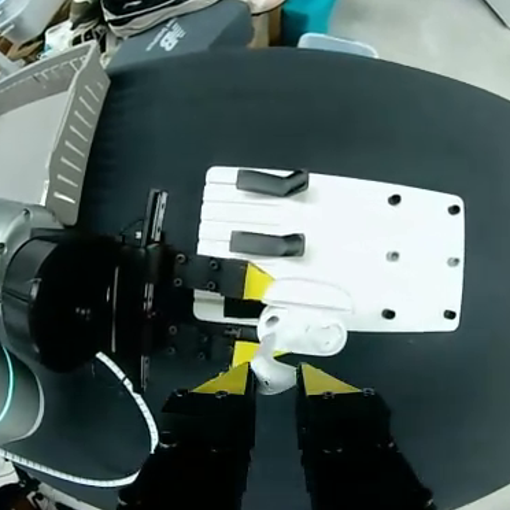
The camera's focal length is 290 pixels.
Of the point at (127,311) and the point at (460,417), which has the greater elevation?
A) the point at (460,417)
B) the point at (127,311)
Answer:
B
